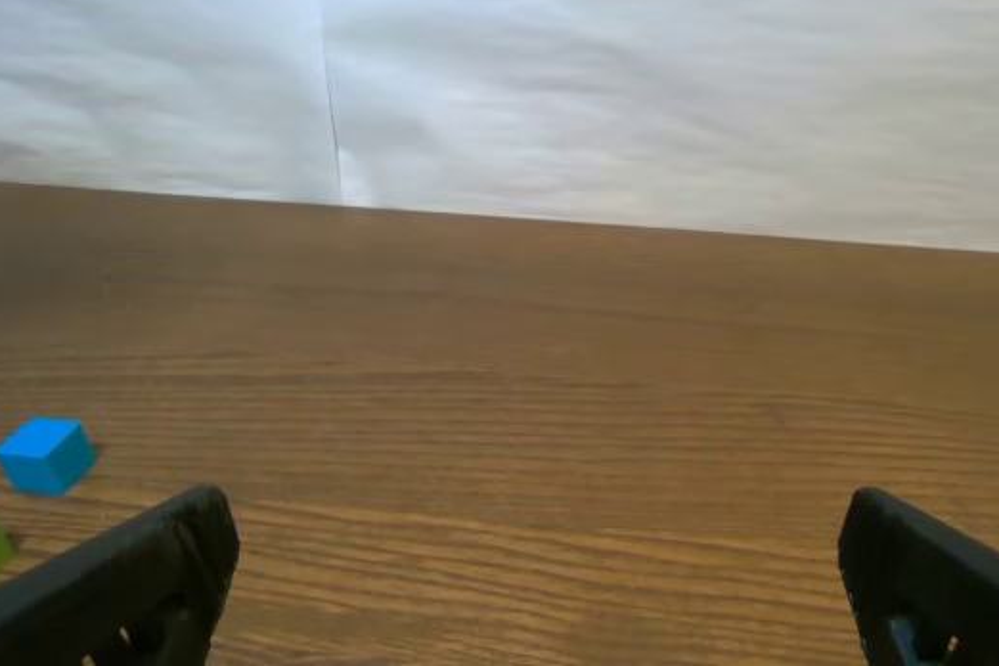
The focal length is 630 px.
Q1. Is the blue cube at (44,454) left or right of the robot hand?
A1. left

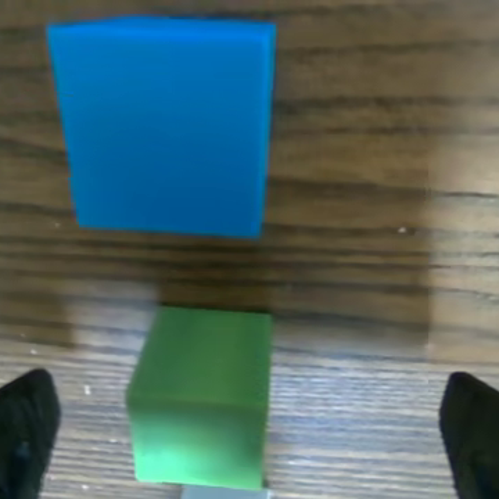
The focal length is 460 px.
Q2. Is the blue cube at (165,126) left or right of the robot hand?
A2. left

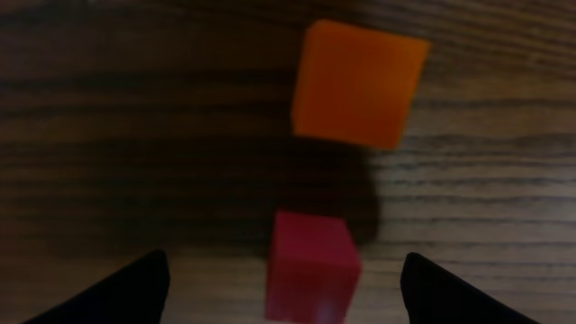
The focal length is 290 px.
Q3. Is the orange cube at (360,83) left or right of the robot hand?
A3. right

